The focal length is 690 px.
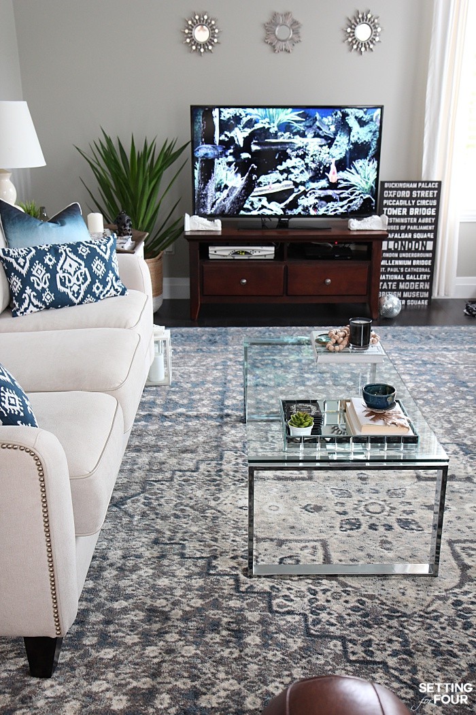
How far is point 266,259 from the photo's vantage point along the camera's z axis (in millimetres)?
4781

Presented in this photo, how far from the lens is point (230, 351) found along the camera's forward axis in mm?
4117

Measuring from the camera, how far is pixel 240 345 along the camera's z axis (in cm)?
423

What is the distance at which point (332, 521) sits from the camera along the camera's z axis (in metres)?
2.38

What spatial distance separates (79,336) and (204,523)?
931 mm

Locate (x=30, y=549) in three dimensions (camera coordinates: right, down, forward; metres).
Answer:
(-0.47, 0.44, 1.58)

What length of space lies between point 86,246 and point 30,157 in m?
0.81

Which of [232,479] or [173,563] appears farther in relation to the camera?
[232,479]

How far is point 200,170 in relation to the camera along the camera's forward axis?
4754 mm

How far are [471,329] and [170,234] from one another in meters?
2.24

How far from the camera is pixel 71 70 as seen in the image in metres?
4.88

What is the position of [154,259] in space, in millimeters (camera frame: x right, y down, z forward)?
(-596, -699, 4957)

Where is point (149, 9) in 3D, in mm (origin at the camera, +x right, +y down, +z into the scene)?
(-605, -2385, 4758)

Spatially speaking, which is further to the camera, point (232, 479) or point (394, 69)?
point (394, 69)

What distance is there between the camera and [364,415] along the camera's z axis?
2.17 metres

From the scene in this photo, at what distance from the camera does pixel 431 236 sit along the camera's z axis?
16.5ft

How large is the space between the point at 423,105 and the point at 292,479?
11.2ft

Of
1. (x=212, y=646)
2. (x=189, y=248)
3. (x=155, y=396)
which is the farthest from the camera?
(x=189, y=248)

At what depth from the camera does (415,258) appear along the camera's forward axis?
16.6 ft

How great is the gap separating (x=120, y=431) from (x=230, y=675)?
813 mm

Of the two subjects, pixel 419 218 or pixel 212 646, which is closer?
pixel 212 646

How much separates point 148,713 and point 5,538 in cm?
52

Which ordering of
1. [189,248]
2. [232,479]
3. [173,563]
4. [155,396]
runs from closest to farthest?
1. [173,563]
2. [232,479]
3. [155,396]
4. [189,248]
